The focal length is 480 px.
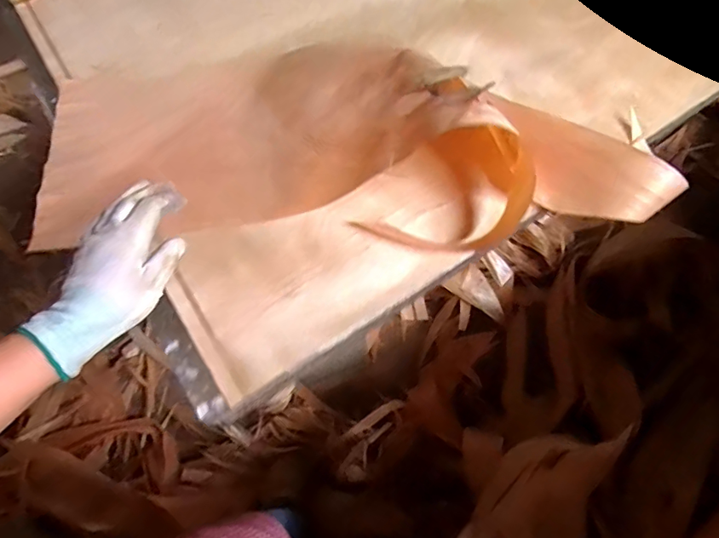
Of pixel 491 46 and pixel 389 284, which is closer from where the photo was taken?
pixel 389 284

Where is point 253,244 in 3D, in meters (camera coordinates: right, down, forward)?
(-0.130, -0.030, 0.583)

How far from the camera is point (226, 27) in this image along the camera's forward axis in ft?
2.45

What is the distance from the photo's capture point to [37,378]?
344mm

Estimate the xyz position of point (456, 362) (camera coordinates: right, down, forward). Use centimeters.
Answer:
(27.7, 26.7, 136.1)

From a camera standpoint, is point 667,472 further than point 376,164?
Yes

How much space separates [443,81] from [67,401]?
4.257 feet

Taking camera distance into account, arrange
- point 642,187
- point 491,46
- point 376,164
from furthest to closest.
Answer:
1. point 491,46
2. point 642,187
3. point 376,164

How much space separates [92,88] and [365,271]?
51.4 cm

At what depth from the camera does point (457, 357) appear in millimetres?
1362

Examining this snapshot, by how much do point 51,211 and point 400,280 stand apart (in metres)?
0.46

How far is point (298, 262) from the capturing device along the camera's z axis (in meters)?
0.56

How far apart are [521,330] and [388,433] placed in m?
0.52

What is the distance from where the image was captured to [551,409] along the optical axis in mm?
1222

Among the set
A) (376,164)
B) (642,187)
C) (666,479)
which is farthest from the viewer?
(666,479)

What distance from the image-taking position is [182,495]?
1.14 meters

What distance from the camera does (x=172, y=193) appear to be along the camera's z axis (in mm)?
440

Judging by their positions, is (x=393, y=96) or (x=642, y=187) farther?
(x=642, y=187)

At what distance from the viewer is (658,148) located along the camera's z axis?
66.97 inches

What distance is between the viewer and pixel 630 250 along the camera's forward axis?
1359mm

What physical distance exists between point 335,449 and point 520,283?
756 millimetres

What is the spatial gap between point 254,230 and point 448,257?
241 mm

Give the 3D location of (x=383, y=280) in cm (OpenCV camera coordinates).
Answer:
(2.9, 1.4, 56.6)
